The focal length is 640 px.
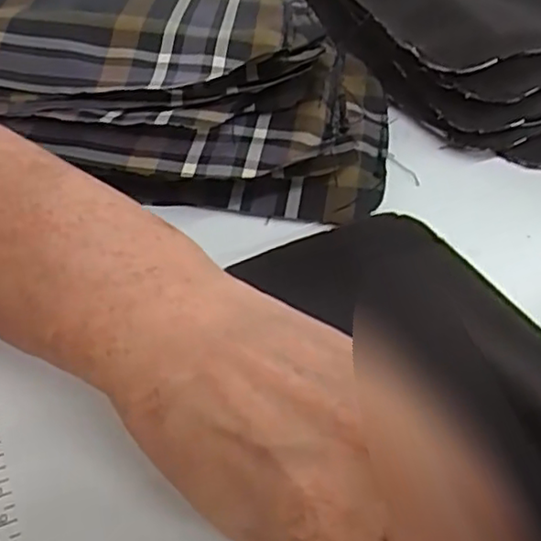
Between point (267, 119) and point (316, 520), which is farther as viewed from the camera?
point (267, 119)

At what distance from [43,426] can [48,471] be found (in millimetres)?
18

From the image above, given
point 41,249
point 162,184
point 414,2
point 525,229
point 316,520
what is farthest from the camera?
point 414,2

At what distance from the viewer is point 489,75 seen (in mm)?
347

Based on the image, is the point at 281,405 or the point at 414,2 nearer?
the point at 281,405

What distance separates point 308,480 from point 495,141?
24.5cm

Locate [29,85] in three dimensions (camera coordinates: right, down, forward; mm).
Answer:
(-118, -91, 294)

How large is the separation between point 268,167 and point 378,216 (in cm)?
5.9

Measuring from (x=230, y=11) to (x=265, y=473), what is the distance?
0.271 metres

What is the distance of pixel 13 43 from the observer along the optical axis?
301 mm

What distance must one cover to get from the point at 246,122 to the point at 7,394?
0.165 meters

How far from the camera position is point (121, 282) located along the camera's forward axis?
196 mm

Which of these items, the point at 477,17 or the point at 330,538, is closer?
the point at 330,538

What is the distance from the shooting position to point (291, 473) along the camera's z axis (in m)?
0.168

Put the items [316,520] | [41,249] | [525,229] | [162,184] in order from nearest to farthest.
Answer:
[316,520]
[41,249]
[162,184]
[525,229]

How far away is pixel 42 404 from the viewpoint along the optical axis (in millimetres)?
241

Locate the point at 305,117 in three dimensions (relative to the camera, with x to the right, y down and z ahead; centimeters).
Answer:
(1.6, -7.5, 31.3)

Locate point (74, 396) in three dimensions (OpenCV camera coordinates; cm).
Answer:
(-7.7, 4.9, 24.3)

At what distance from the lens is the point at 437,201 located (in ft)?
1.107

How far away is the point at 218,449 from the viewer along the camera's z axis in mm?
181

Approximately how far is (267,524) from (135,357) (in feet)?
0.194

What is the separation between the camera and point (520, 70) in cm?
34.6

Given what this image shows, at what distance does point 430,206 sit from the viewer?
0.333 meters
